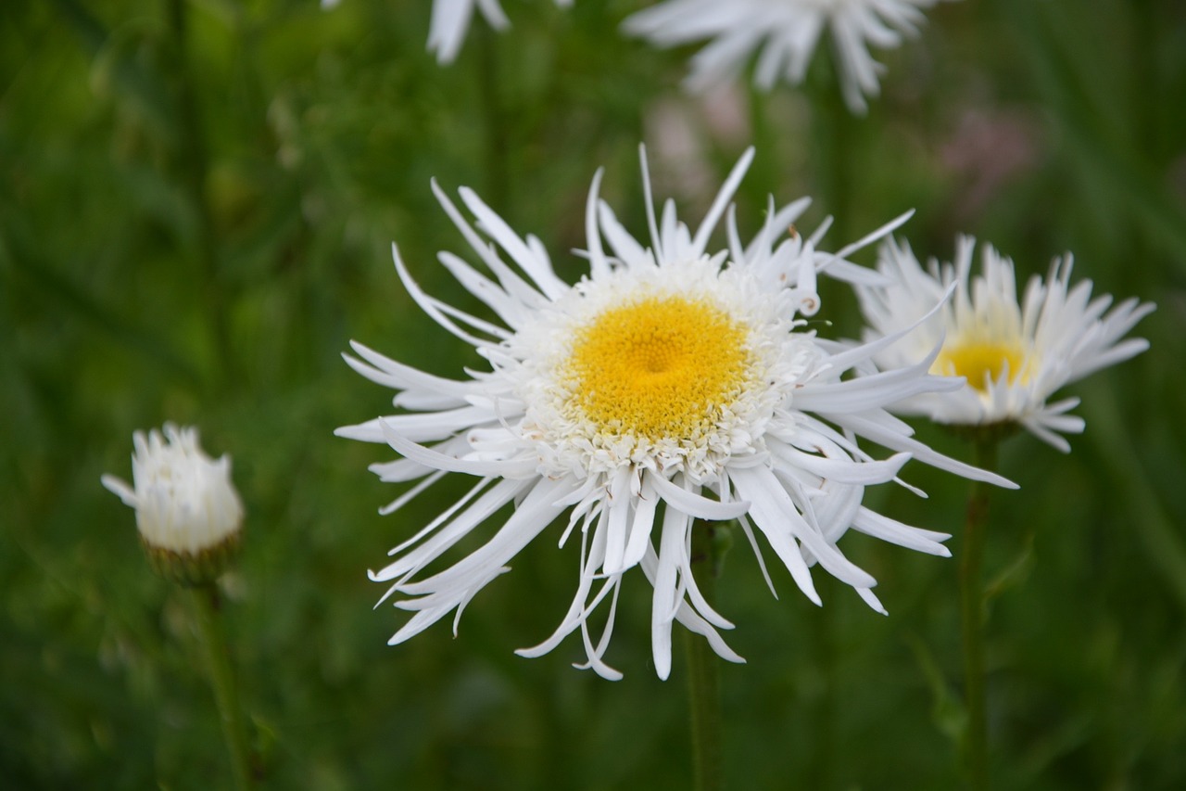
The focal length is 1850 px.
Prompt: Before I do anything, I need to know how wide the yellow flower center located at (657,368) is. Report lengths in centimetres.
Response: 2.5 cm

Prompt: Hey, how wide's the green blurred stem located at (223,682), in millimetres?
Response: 3 mm

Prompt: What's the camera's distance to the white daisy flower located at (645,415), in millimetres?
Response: 256 mm

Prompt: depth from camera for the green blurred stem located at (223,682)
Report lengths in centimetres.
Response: 27.1 cm

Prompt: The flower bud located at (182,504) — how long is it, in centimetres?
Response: 2.4 cm

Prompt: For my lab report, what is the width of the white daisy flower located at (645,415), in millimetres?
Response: 86 mm

